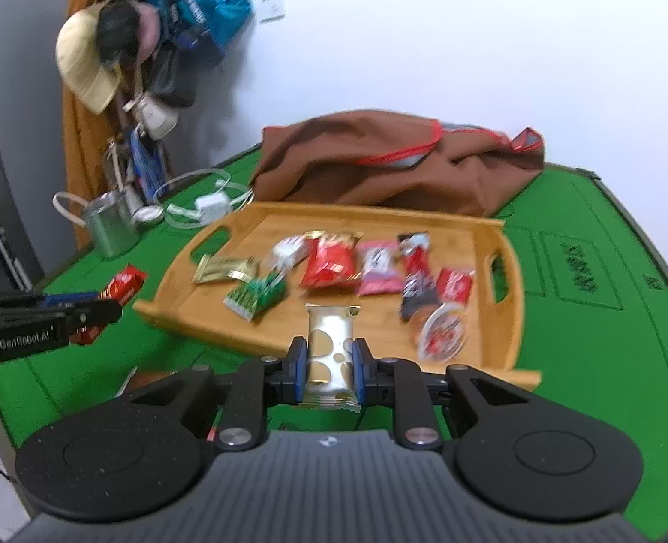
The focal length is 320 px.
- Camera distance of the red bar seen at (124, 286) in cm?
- 21.1 centimeters
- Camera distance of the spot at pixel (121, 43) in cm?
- 48.5 centimeters
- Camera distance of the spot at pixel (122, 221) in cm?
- 43.8 centimeters
